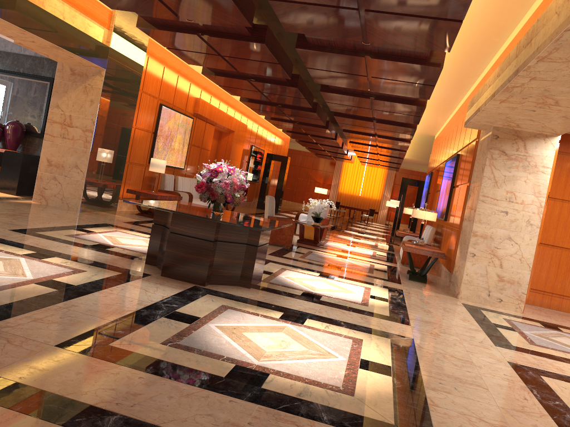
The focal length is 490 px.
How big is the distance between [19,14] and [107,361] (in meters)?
6.07

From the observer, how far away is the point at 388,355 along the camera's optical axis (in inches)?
162

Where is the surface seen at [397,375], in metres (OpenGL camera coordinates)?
(0.84, -1.35, -3.67)

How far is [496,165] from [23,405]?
7.07 metres

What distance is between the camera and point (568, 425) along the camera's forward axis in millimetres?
3328

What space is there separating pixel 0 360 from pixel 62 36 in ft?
21.7

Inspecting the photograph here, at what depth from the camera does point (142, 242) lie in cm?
728

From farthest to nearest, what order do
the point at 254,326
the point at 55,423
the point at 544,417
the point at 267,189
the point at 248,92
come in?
1. the point at 267,189
2. the point at 248,92
3. the point at 254,326
4. the point at 544,417
5. the point at 55,423

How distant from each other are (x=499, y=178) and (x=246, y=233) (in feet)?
14.0

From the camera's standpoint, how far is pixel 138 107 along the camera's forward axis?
35.3 feet

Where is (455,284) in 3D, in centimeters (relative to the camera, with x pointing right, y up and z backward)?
(282, -151, -815)

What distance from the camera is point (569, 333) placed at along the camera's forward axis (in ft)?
21.6

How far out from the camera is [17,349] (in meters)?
2.86

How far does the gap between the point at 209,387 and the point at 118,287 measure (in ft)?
6.89

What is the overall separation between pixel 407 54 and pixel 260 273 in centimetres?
372

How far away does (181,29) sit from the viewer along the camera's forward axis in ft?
25.5

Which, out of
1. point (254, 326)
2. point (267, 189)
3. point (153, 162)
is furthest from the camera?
point (267, 189)

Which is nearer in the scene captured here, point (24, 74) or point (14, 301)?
point (14, 301)

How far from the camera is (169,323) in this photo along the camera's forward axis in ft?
12.6

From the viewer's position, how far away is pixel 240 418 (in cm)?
255

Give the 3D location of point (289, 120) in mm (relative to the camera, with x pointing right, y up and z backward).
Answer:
(156, 2421, -16242)

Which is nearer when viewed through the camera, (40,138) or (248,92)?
(40,138)

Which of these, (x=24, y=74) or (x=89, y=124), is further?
(x=24, y=74)
